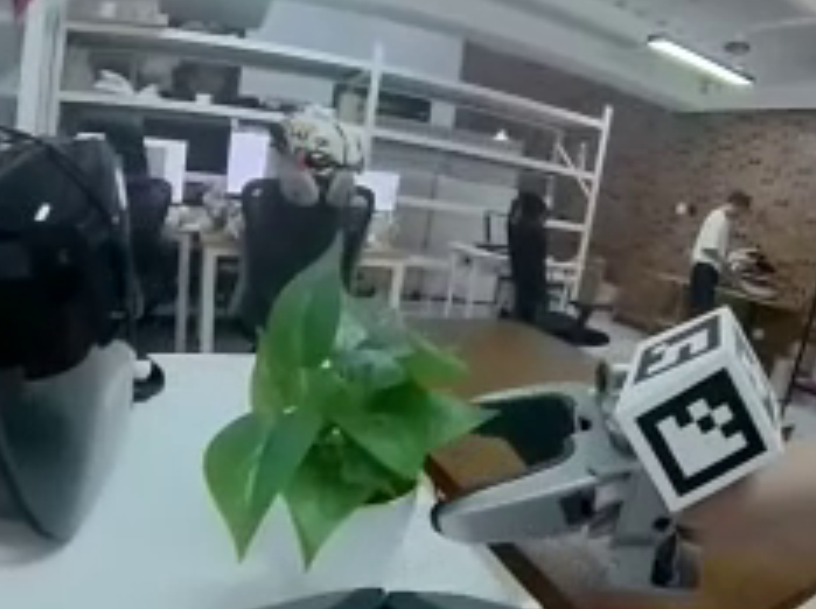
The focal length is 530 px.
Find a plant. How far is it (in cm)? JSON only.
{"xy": [348, 414], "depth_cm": 27.1}
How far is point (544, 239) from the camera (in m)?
2.698
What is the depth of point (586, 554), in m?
0.449
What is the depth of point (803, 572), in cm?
43.1
